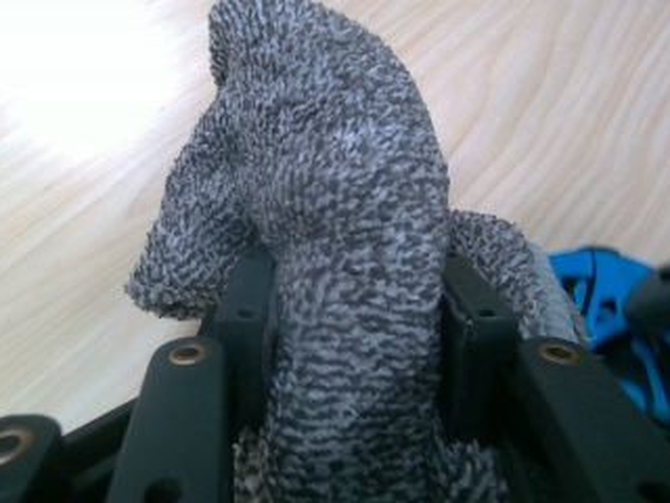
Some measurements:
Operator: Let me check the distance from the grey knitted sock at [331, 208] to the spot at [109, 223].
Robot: approx. 4.5 in
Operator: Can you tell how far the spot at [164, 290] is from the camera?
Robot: approx. 3.7 in
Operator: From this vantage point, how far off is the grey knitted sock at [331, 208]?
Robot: approx. 2.7 in
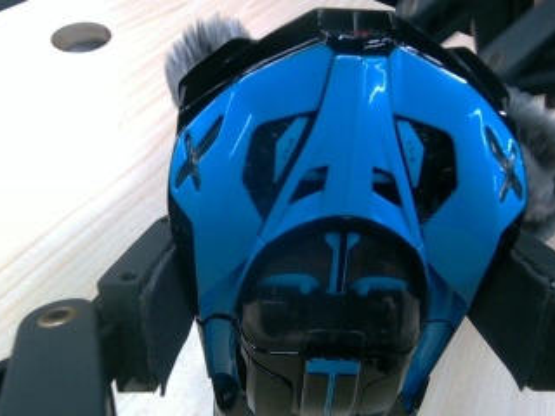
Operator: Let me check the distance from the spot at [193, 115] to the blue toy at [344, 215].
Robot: approx. 1.2 in
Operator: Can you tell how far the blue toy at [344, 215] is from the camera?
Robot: approx. 2.5 in
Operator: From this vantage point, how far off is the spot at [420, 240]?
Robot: approx. 2.6 in
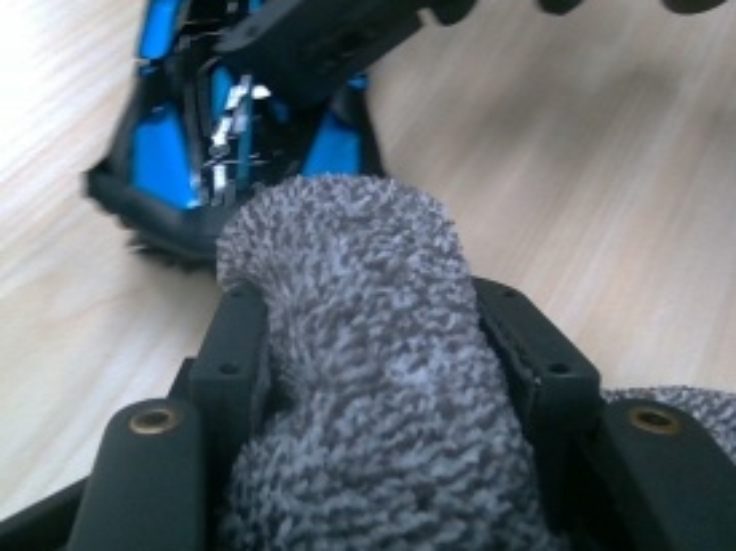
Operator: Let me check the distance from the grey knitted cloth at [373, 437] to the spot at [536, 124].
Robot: approx. 6.3 in
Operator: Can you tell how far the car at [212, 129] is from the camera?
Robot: approx. 5.4 in
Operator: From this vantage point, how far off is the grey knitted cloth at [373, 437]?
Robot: approx. 2.5 in
